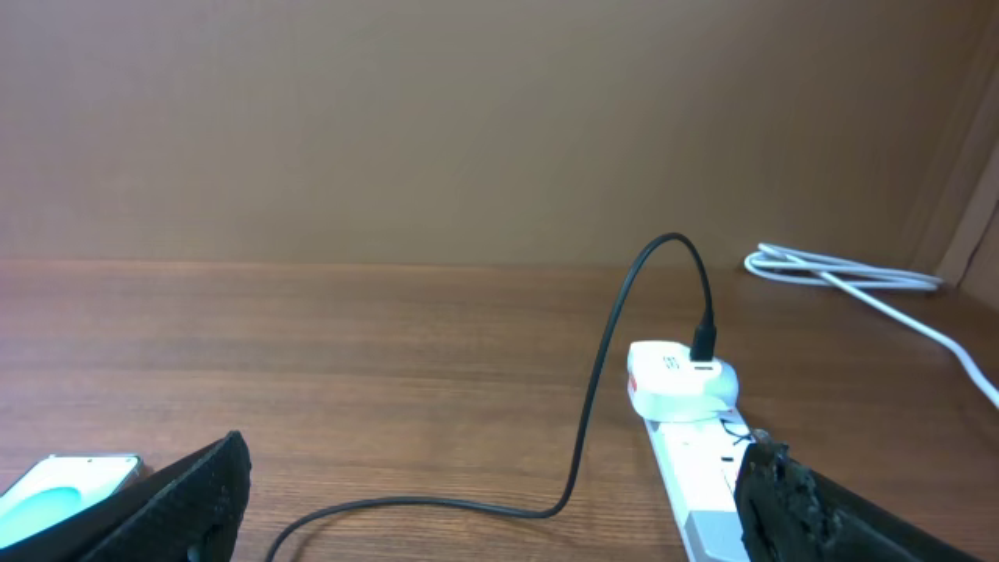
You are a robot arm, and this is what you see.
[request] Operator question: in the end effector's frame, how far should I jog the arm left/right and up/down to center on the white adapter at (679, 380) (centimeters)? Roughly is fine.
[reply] It's 12 cm to the right and 13 cm down in the gripper's frame.
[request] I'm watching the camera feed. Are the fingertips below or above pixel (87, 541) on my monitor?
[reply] The fingertips appear above pixel (87, 541) in the picture.
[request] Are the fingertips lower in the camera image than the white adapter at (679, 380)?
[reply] Yes.
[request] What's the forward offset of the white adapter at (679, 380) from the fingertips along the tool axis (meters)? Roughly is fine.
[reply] 0.21 m forward.
